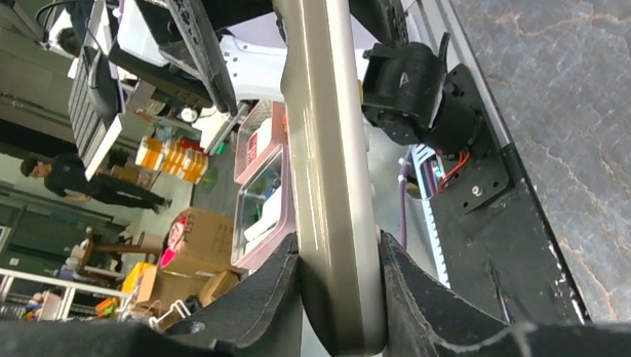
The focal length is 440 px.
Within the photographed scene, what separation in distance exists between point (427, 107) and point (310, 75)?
0.320 meters

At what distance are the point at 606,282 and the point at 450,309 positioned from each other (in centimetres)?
31.8

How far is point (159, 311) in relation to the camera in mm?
2890

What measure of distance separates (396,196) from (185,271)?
257.2 centimetres

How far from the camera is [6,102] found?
465.3cm

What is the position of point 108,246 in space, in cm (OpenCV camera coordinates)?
(-220.7, 73.4, 486.9)

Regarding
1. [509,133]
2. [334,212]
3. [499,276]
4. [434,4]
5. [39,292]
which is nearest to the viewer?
[334,212]

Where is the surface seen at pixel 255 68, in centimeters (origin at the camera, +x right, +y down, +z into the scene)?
(-6.3, -11.9, 48.6)

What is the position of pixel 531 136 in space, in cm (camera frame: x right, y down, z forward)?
(21.6, -4.1, 42.8)

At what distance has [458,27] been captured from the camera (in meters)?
0.591

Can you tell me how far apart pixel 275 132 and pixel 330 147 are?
2.645 ft

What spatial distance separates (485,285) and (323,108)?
0.354 m

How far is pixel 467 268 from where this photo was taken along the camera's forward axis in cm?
43.5

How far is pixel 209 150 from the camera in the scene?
144.0 centimetres

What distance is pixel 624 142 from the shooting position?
0.347 m

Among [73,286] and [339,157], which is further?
[73,286]

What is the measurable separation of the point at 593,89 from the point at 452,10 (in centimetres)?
28.2

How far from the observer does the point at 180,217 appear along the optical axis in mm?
2950

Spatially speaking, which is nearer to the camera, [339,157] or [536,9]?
[339,157]

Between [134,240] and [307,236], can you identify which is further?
[134,240]

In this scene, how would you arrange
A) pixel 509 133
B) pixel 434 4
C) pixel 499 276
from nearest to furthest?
pixel 499 276, pixel 509 133, pixel 434 4

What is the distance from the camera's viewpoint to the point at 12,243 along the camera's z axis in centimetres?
455.4

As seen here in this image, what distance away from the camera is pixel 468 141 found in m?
0.474
